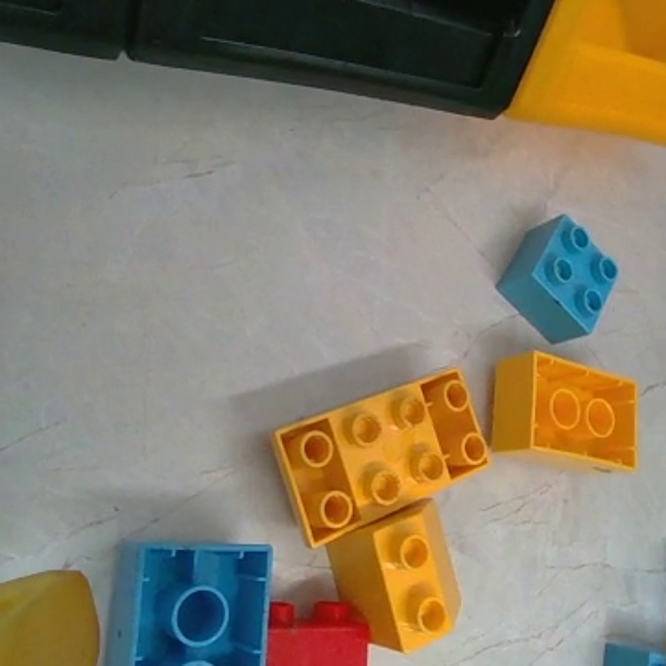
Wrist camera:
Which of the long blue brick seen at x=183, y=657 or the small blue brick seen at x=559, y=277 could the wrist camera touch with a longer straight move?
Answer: The small blue brick.
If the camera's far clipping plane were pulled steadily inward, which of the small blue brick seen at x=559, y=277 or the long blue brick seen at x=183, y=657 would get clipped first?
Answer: The small blue brick.
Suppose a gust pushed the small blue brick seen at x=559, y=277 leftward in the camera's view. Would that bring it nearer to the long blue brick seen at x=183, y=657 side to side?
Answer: Yes.
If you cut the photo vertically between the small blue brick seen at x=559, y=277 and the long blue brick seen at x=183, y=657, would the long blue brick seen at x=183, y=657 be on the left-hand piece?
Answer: Yes.
